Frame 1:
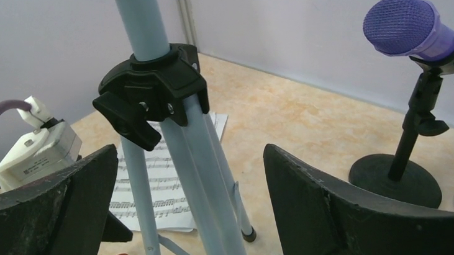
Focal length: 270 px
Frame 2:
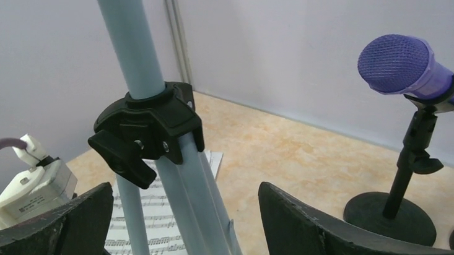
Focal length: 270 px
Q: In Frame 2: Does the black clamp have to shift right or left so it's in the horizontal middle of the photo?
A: Right.
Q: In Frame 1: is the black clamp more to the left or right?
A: Left.
